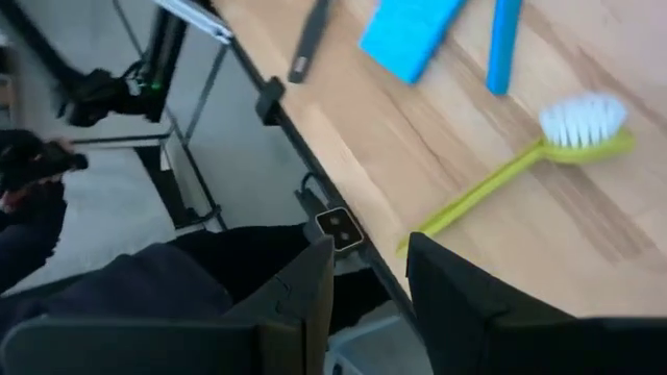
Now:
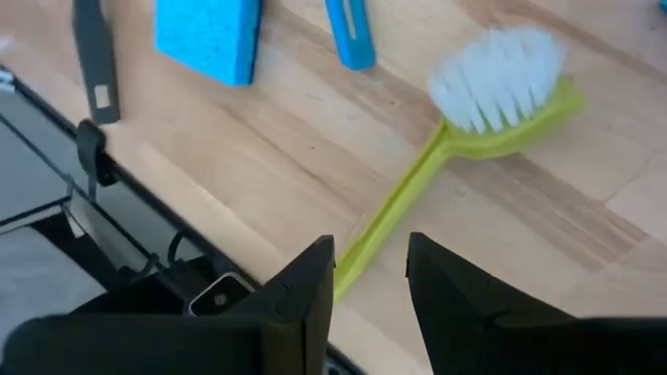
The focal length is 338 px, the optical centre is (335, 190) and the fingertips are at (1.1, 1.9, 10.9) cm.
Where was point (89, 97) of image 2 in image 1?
[292, 62]
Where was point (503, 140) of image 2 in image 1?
[575, 154]
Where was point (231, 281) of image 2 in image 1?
[343, 213]
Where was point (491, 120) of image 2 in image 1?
[572, 140]
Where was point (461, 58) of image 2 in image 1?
[565, 104]
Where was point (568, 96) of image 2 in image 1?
[623, 140]
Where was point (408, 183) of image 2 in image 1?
[499, 174]
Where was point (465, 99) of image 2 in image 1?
[560, 125]
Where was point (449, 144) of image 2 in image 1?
[541, 149]
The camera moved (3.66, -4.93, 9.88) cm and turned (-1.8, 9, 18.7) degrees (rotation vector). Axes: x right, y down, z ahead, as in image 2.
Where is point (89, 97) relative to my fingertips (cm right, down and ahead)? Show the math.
In image 1: (292, 62)
Lens distortion: small
Without the rotation = (292, 62) rotated by (1.8, -9, -18.7) degrees = (193, 75)
Parallax in x = 193 - 89 = 104 px
Pixels from centre = 193 - 335 = -142 px
Depth = (focal length * move right - pixels from centre * move ahead) / parallax = (338 * 3.66 - (-142) * 9.88) / 104 = (1237.08 - (-1402.96)) / 104 = 2640.04 / 104 = 25.4 cm
Right of the camera ~ -18.8 cm
Down from the camera ~ -7.1 cm
From the fingertips = (right, down, depth) - fingertips = (-18.8, -7.1, 25.4) - (1.1, 1.9, 10.9) = (-19.9, -9.0, 14.5) cm
Between the fingers? no
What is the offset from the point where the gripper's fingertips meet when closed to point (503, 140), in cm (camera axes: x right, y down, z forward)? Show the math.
In image 1: (575, 154)
Lens distortion: small
Without the rotation = (575, 154) rotated by (1.8, -9, -18.7) degrees = (482, 86)
Parallax in y = 86 - 140 = -54 px
Pixels from centre = 86 - 190 = -104 px
Depth = (focal length * move down - pixels from centre * move ahead) / parallax = (338 * (-4.93) - (-104) * 9.88) / (-54) = (-1666.34 - (-1027.52)) / (-54) = -638.82 / (-54) = 11.8 cm
Right of the camera = (x - centre x) * depth / focal length = (503 - 335) * 11.8 / 338 = 5.9 cm
Down from the camera = (y - centre y) * depth / focal length = (140 - 190) * 11.8 / 338 = -1.7 cm
From the fingertips = (right, down, depth) - fingertips = (5.9, -1.7, 11.8) - (1.1, 1.9, 10.9) = (4.8, -3.6, 0.9) cm
Between the fingers? no
